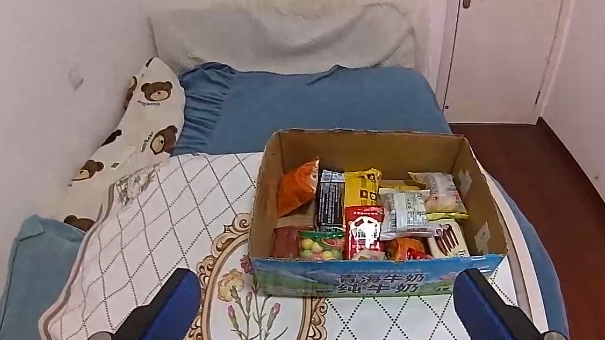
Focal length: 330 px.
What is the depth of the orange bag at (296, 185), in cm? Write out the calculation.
Actual size ≈ 5.5 cm
Edges: (289, 172), (307, 202)
Size in the image = √((307 − 289)² + (202 − 172)²) = 35 px
Distance = focal length × actual size ÷ size in the image = 330 × 5.5 ÷ 35 = 51.9 cm
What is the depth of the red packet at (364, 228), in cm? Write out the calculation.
Actual size ≈ 6.5 cm
Edges: (364, 205), (364, 250)
Size in the image = 250 − 205 = 45 px
Distance = focal length × actual size ÷ size in the image = 330 × 6.5 ÷ 45 = 47.7 cm
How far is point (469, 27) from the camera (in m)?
1.620
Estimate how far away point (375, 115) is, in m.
1.347
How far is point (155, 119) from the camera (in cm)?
124.9
